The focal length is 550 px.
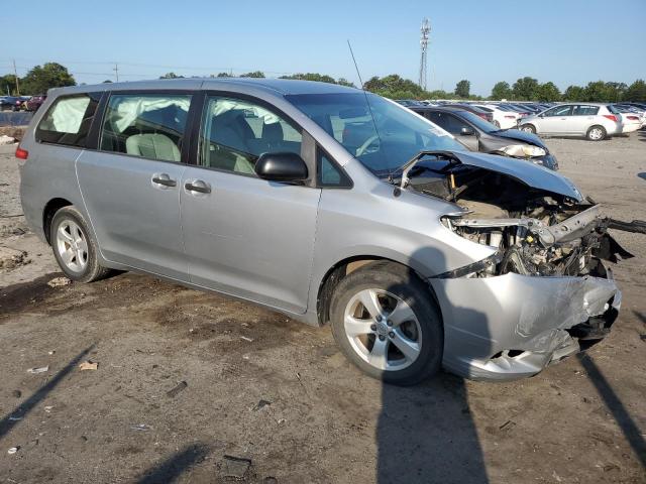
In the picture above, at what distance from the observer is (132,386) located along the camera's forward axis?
3.54 meters

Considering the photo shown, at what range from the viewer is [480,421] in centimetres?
318

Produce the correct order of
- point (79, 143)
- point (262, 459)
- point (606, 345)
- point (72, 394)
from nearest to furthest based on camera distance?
point (262, 459) < point (72, 394) < point (606, 345) < point (79, 143)

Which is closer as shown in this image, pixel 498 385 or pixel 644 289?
pixel 498 385

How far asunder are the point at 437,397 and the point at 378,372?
1.30 ft

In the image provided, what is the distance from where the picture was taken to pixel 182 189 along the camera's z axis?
4129 mm

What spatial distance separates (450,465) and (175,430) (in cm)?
149

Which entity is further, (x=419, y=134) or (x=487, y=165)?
(x=419, y=134)

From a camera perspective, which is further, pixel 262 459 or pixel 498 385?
pixel 498 385

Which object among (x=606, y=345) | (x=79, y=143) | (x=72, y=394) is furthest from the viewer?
(x=79, y=143)

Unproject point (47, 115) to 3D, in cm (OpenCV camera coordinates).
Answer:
(-263, -121, 530)

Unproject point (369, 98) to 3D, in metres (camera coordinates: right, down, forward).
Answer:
(0.39, -1.21, 4.65)

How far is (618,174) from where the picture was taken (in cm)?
1345

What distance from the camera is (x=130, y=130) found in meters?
4.62

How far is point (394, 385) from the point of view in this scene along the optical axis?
11.6ft

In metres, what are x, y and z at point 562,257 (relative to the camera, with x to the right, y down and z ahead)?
(1.59, 0.10, 3.66)

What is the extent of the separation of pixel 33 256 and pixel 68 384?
3.28 metres

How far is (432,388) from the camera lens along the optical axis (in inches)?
139

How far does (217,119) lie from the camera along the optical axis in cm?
410

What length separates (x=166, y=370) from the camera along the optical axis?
147 inches

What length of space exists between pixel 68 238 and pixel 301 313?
108 inches

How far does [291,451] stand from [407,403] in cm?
82

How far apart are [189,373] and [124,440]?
0.76 m
